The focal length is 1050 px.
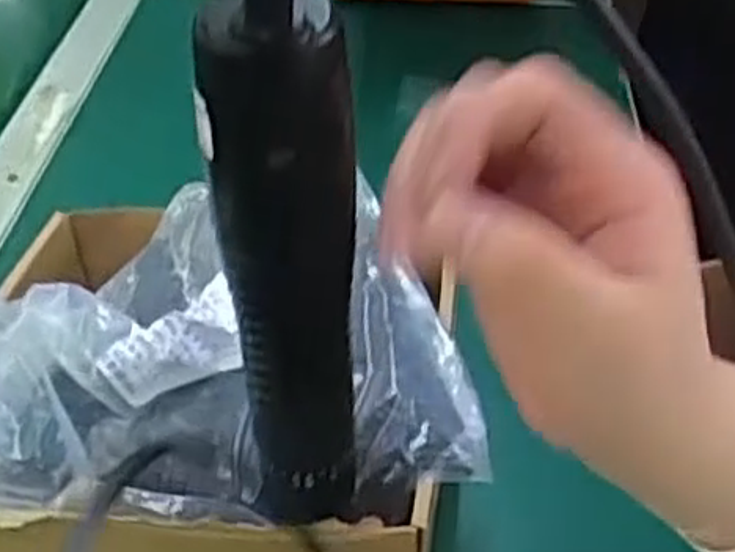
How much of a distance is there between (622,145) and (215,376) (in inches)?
8.35

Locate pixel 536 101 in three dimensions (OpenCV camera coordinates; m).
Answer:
(0.042, -0.043, 0.257)

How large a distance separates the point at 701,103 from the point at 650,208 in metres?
0.76

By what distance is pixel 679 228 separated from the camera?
26.2cm

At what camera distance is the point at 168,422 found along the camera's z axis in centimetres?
41.9

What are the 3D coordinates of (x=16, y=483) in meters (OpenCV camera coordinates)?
(-0.129, 0.076, 0.398)

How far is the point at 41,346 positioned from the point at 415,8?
55.7 centimetres

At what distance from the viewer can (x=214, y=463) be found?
1.346ft

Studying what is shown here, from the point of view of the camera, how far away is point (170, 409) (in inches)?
16.61

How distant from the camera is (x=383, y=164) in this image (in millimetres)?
916

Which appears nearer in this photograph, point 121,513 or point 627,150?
point 627,150

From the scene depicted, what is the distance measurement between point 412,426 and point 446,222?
171 millimetres

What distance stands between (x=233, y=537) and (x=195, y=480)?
3.1 centimetres

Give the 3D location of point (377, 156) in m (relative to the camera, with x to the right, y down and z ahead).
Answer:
(0.009, -0.104, 0.912)

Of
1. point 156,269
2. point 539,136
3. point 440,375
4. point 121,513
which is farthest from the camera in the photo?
point 156,269

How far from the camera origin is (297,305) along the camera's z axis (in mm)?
321

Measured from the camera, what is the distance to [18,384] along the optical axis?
396 millimetres

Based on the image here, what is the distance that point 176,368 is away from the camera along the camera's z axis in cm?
40.6

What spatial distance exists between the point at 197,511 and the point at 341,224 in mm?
142

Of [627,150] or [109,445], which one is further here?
[109,445]

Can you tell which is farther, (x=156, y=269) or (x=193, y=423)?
(x=156, y=269)

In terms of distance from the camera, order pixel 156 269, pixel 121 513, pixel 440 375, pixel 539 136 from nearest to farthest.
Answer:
pixel 539 136 < pixel 121 513 < pixel 440 375 < pixel 156 269

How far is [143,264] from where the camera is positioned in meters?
0.48
